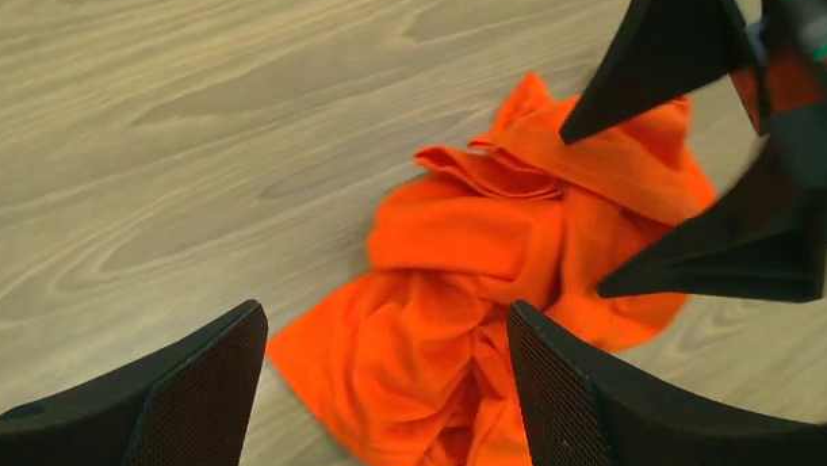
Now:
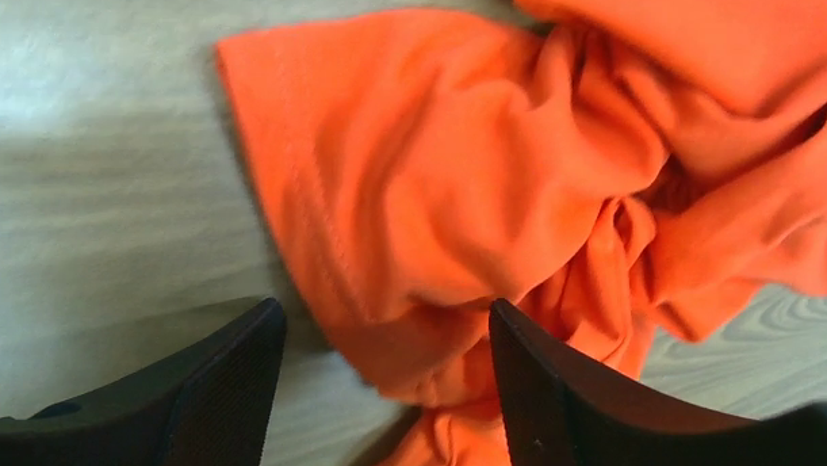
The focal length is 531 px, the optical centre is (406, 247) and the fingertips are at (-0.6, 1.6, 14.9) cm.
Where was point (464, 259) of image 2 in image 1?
[403, 394]
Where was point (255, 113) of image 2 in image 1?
[290, 368]
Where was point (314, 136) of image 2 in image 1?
[317, 365]
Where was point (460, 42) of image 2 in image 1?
[363, 294]
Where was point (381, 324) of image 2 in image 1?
[377, 444]
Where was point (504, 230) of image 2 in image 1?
[410, 375]
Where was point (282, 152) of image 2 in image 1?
[308, 380]
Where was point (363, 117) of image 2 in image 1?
[334, 347]
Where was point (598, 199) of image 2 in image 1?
[457, 338]
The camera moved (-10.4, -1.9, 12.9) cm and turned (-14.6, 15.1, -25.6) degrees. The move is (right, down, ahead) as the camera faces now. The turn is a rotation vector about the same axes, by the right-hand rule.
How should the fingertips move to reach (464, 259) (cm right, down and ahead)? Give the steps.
In image 1: (403, 394)
Lens distortion: small
Without the rotation = (403, 394) rotated by (14.6, -15.1, 25.6) degrees = (231, 215)
Disparity in x = 231 - 464 = -233 px
Pixels from centre = 231 - 406 = -175 px
Depth = (focal length * move right - pixels from centre * move ahead) / disparity = (531 * (-10.4) - (-175) * 12.9) / (-233) = (-5522.4 - (-2257.5)) / (-233) = -3264.9 / (-233) = 14.0 cm
Right of the camera = (x - centre x) * depth / focal length = (464 - 406) * 14.0 / 531 = 1.5 cm
Down from the camera = (y - centre y) * depth / focal length = (259 - 247) * 14.0 / 531 = 0.3 cm
From the fingertips = (right, down, depth) - fingertips = (1.5, 0.3, 14.0) - (-0.6, 1.6, 14.9) = (2.1, -1.3, -0.9) cm
Between the fingers? maybe
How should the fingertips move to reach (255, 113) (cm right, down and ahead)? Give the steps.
In image 1: (290, 368)
Lens distortion: small
Without the rotation = (290, 368) rotated by (14.6, -15.1, 25.6) degrees = (122, 139)
Disparity in x = 122 - 255 = -133 px
Pixels from centre = 122 - 406 = -284 px
Depth = (focal length * move right - pixels from centre * move ahead) / disparity = (531 * (-10.4) - (-284) * 12.9) / (-133) = (-5522.4 - (-3663.6)) / (-133) = -1858.8 / (-133) = 14.0 cm
Right of the camera = (x - centre x) * depth / focal length = (255 - 406) * 14.0 / 531 = -4.0 cm
Down from the camera = (y - centre y) * depth / focal length = (113 - 247) * 14.0 / 531 = -3.5 cm
From the fingertips = (right, down, depth) - fingertips = (-4.0, -3.5, 14.0) - (-0.6, 1.6, 14.9) = (-3.4, -5.1, -0.9) cm
Between the fingers? no
